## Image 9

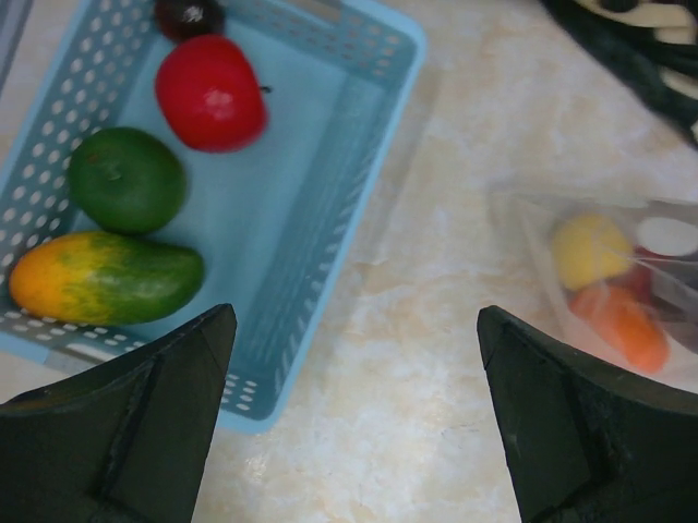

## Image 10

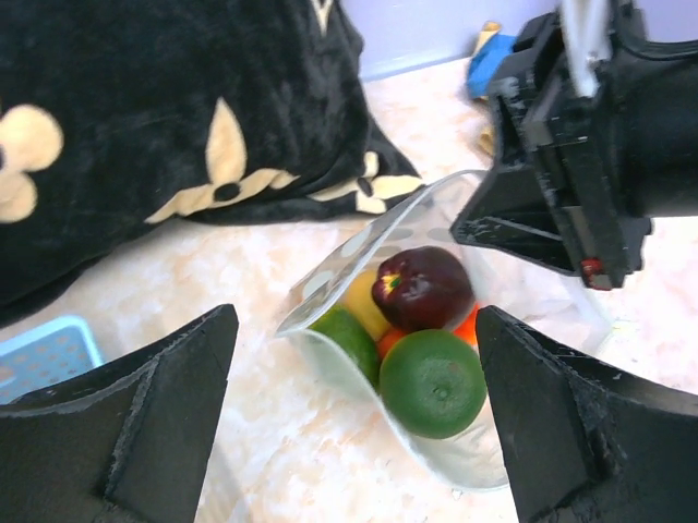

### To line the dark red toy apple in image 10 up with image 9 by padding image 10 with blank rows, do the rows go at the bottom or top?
bottom

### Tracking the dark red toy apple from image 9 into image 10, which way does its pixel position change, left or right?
right

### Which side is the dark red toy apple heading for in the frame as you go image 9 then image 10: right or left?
right

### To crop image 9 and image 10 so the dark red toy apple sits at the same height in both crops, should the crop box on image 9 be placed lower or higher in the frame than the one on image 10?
higher

